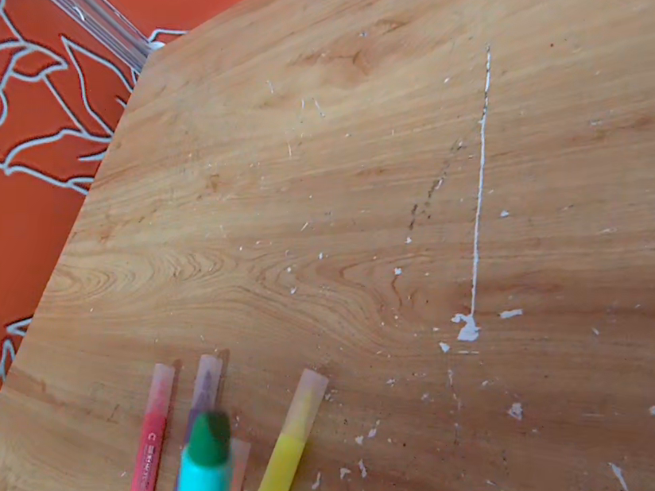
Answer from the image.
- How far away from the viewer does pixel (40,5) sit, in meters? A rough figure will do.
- About 0.72 meters.
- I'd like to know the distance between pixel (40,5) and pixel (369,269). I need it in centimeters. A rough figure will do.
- About 65 centimeters.
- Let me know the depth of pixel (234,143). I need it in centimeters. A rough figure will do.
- About 50 centimeters.
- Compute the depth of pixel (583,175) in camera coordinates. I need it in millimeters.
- About 267 millimeters.
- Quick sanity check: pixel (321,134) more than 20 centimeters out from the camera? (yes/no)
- Yes.
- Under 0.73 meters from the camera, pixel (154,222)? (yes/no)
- Yes.
